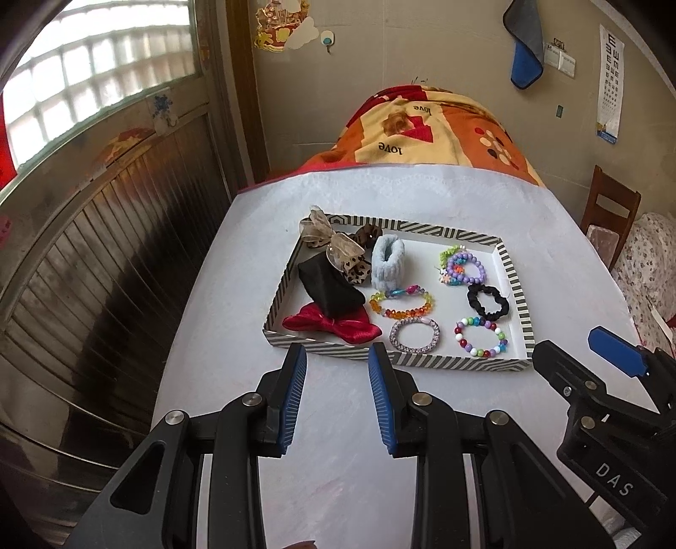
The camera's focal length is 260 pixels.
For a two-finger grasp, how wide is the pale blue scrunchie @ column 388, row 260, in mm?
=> 44
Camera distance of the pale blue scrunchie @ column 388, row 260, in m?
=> 0.348
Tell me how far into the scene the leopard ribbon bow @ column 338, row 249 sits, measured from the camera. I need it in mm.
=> 341
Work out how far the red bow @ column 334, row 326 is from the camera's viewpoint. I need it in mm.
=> 286
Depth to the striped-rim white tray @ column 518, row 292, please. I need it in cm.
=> 30.8
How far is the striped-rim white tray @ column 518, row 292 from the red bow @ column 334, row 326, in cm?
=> 26.5
